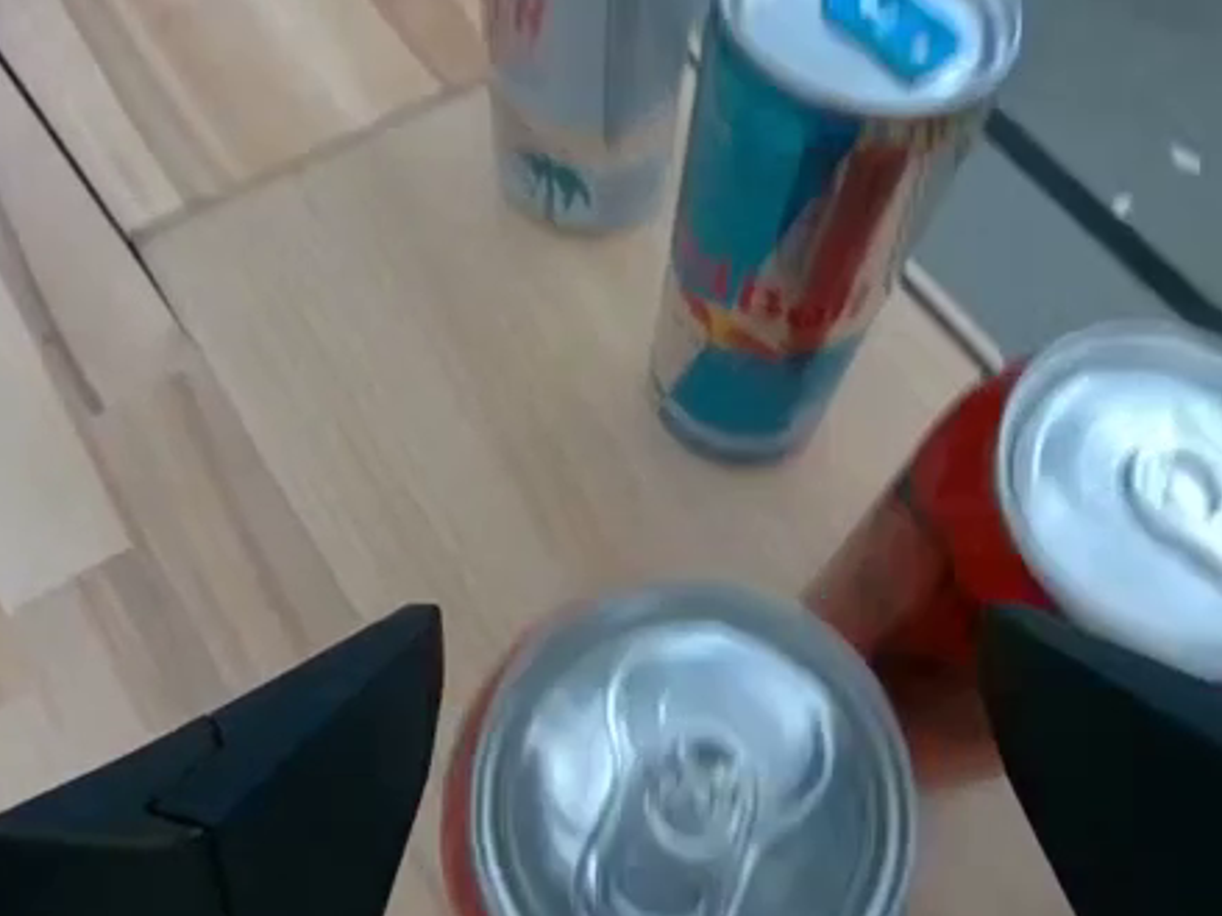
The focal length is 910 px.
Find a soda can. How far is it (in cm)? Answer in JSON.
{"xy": [677, 839], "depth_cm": 10.6}
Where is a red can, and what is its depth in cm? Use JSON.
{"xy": [1128, 491], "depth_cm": 13.1}
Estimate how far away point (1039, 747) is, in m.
0.093
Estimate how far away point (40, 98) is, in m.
0.360
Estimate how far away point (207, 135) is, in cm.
35.8
